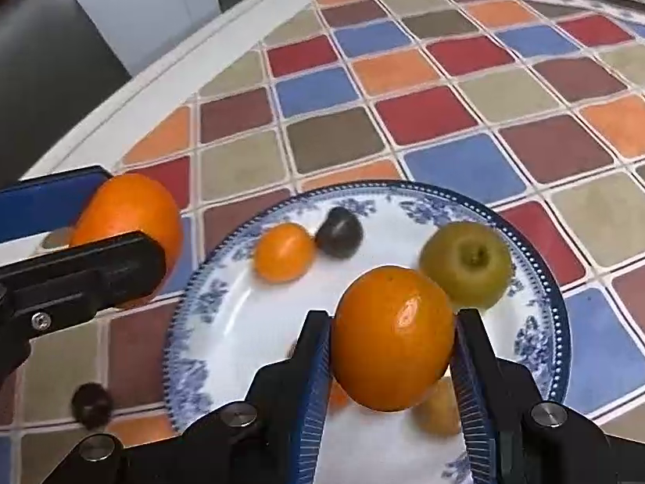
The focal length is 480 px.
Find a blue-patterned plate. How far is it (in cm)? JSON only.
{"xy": [386, 483], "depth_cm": 19.1}
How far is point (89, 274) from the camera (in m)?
0.10
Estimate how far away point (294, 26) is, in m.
0.53
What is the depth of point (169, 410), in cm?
21.4
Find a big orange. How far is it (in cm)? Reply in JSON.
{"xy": [395, 320], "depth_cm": 10.5}
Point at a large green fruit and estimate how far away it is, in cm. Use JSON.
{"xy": [464, 257], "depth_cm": 23.1}
